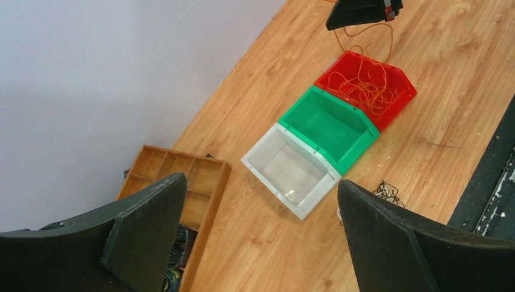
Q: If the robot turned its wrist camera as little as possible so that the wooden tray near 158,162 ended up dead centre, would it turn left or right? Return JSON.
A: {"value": "left"}
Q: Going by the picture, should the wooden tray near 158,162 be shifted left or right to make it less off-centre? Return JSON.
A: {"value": "right"}
